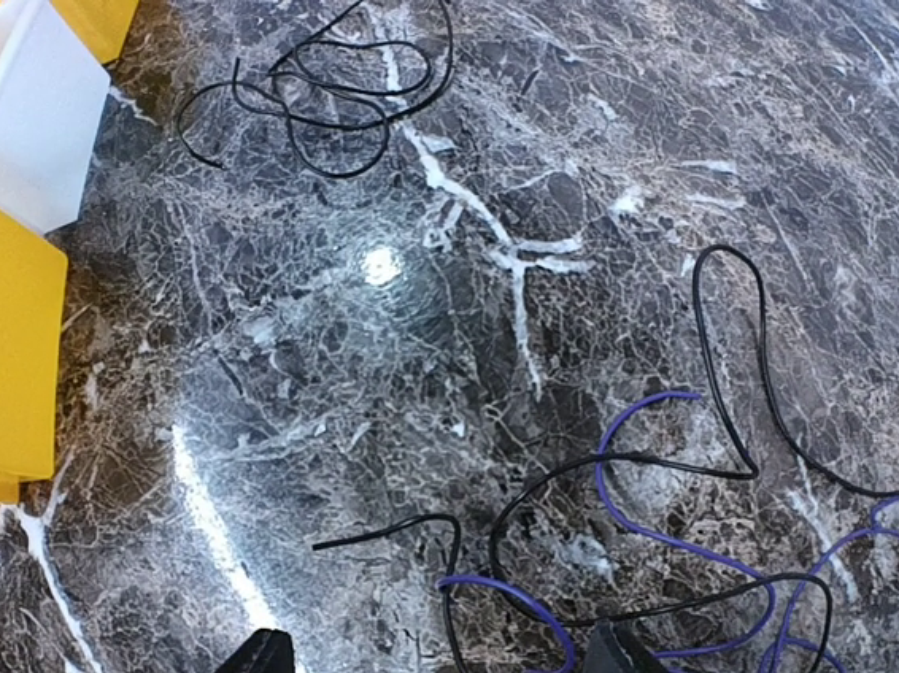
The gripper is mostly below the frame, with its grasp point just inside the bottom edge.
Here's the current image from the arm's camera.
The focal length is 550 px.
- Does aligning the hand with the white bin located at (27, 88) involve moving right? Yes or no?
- no
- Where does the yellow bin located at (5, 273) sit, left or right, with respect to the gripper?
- I'm going with left.
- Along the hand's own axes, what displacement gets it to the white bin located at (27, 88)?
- Shift 179 mm left, 131 mm up and 141 mm forward.
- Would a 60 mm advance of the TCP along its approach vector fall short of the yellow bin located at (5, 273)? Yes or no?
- yes
